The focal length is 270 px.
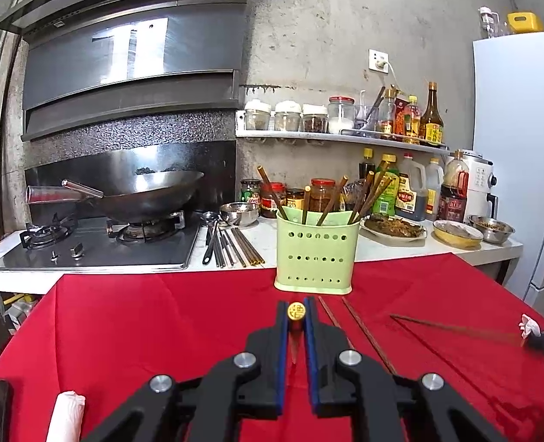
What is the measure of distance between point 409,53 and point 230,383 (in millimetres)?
1222

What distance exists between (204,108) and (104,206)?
1.561ft

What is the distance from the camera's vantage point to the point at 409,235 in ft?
2.27

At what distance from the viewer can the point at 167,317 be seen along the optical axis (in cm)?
37.7

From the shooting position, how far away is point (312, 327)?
3.72 inches

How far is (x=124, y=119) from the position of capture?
79.3 centimetres

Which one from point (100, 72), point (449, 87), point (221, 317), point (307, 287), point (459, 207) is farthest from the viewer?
point (449, 87)

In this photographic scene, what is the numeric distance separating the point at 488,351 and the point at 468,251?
0.47 m

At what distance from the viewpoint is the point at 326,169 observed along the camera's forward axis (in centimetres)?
95.5

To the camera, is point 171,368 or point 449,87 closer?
point 171,368

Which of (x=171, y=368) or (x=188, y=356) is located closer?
(x=171, y=368)

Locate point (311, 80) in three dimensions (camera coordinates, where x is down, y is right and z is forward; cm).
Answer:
(-50.2, 13.1, 84.8)

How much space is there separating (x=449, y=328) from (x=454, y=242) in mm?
437

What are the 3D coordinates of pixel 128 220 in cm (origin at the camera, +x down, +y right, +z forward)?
(-0.7, -37.0, 61.4)

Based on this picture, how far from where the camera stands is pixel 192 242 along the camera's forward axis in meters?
0.66

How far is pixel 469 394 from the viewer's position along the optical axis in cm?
20.7

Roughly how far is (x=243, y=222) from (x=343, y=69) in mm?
661

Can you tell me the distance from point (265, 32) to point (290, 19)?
0.362 ft

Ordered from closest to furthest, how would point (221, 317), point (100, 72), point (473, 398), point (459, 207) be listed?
1. point (473, 398)
2. point (221, 317)
3. point (100, 72)
4. point (459, 207)

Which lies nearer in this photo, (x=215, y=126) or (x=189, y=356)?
(x=189, y=356)

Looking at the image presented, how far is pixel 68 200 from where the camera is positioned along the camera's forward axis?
46.1cm

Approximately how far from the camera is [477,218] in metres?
0.81

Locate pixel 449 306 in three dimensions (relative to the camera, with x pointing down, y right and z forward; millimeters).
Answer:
(153, 325, 391)
